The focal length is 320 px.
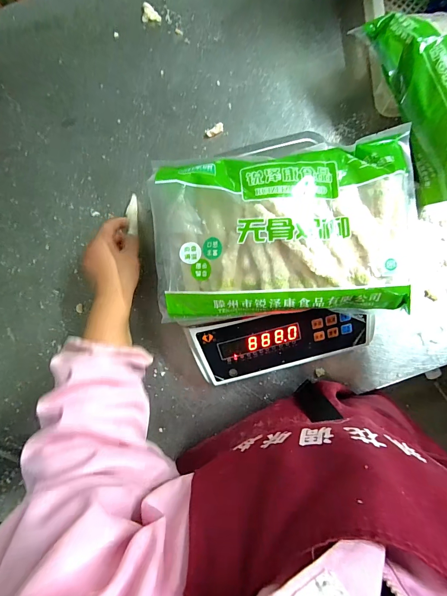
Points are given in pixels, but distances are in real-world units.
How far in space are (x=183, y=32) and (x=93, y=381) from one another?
0.63 meters

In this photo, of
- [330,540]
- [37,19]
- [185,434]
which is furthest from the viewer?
[37,19]

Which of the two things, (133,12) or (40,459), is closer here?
(40,459)

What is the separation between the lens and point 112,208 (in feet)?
1.87

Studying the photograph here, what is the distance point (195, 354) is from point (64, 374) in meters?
0.18

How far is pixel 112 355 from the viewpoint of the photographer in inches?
15.28

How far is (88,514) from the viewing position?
0.22 metres

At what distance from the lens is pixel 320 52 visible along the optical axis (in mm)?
567

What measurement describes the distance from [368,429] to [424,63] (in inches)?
19.52

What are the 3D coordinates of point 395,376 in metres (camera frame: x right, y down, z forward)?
(0.289, 0.131, 0.530)

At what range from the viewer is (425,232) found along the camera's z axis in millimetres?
528

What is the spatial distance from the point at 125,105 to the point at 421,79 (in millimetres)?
480

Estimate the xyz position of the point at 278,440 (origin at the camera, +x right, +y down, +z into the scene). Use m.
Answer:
(0.046, 0.120, 0.266)

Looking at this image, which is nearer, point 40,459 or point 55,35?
point 40,459

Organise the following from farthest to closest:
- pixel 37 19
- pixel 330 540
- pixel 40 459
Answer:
1. pixel 37 19
2. pixel 40 459
3. pixel 330 540

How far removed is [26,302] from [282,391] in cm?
48.0

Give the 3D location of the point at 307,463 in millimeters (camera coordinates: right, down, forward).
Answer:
(60, 119, 228)

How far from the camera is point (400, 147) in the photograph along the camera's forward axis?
0.39 metres

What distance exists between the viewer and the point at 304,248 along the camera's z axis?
1.190 ft

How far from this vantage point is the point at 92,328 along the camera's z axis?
0.42 m

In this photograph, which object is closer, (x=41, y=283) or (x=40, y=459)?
(x=40, y=459)

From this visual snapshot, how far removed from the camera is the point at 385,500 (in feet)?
0.60

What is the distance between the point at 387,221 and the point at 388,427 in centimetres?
25.1
